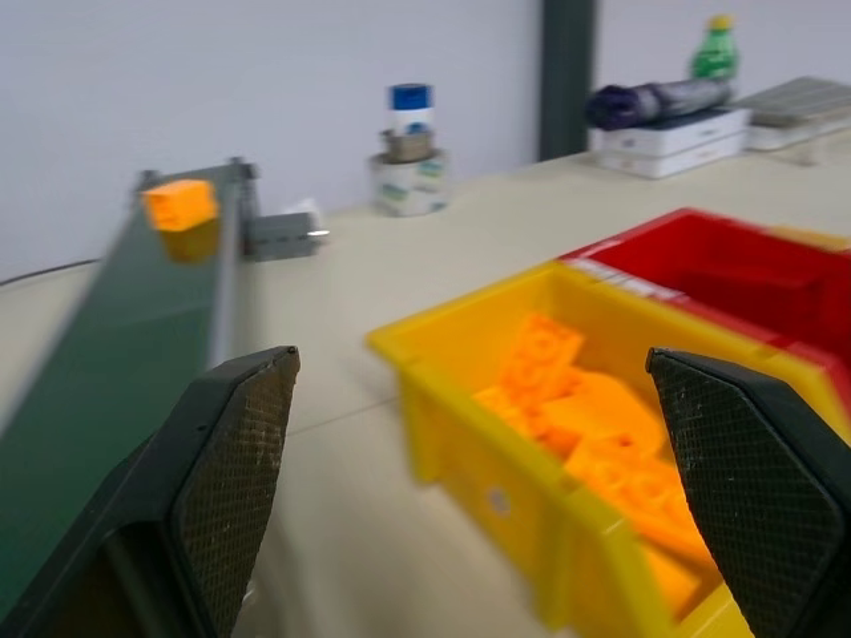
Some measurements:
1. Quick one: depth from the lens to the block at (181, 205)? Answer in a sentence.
The depth is 42.7 cm.
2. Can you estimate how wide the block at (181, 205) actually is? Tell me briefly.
About 5.4 cm, judging by the image.
